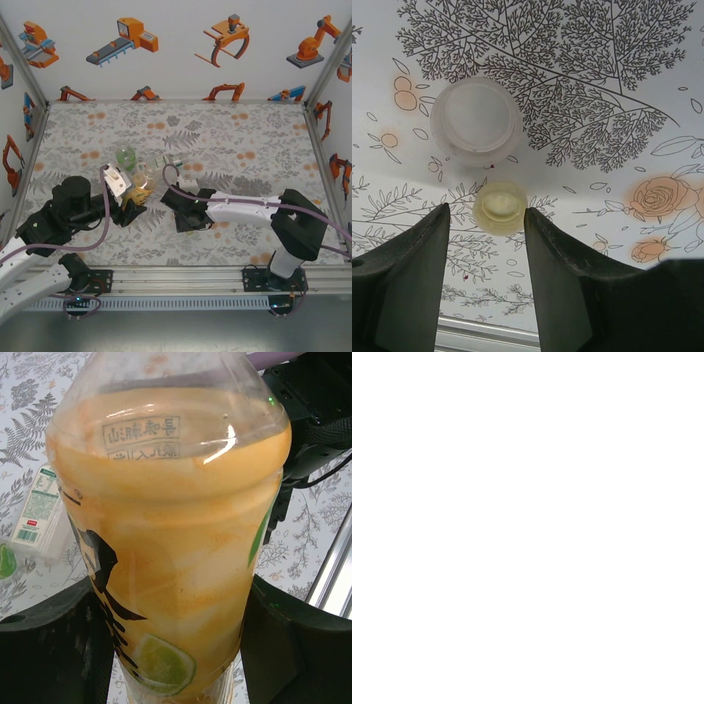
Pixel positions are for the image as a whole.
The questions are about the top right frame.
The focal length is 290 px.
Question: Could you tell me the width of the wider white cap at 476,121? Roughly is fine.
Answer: 4 centimeters

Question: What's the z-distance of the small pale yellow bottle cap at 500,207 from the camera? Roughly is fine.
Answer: 16 centimeters

